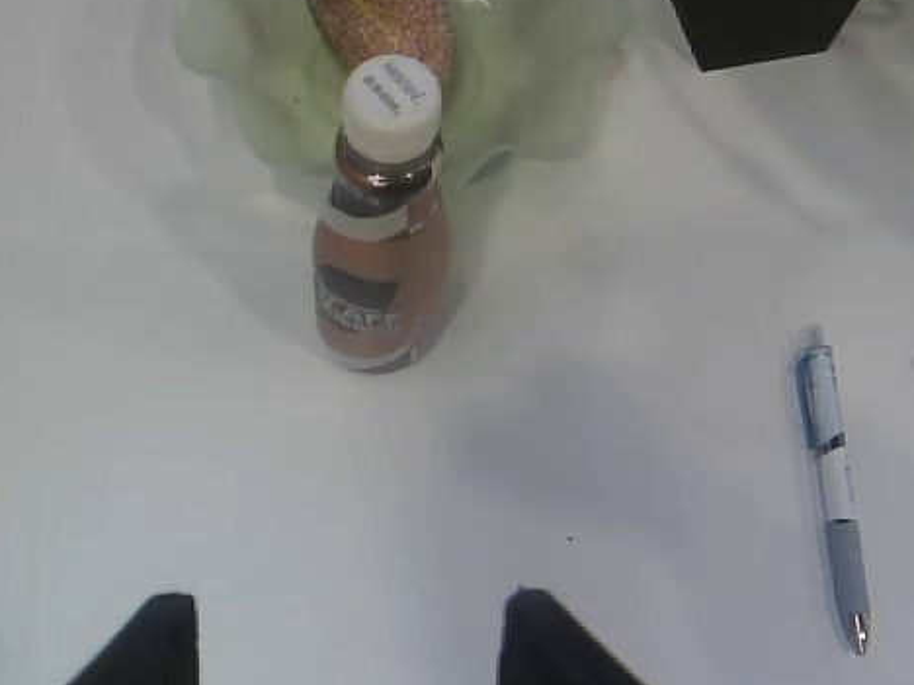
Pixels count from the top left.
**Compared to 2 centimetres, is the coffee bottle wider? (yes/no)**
yes

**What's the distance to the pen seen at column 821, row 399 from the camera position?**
about 43.4 centimetres

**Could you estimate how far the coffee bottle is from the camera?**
about 35.2 centimetres

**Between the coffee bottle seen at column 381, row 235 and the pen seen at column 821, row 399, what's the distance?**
about 22.5 centimetres

